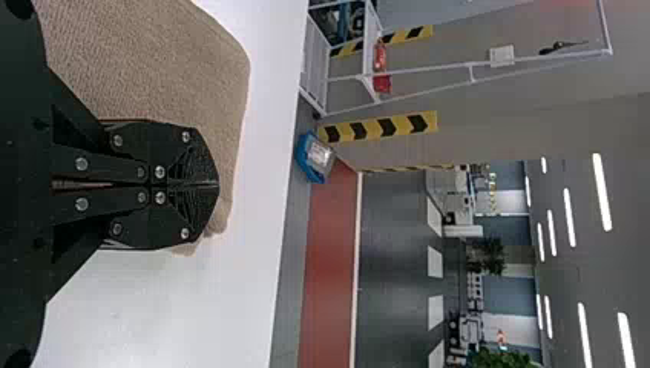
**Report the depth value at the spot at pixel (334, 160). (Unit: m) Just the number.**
2.69

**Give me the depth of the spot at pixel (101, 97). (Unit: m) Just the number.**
0.21

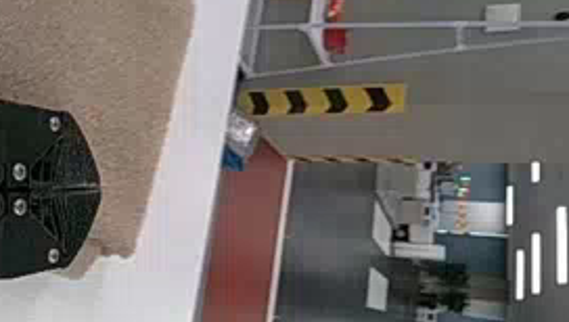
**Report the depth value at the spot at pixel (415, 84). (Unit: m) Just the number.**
1.99

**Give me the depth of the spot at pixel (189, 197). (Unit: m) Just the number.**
0.37

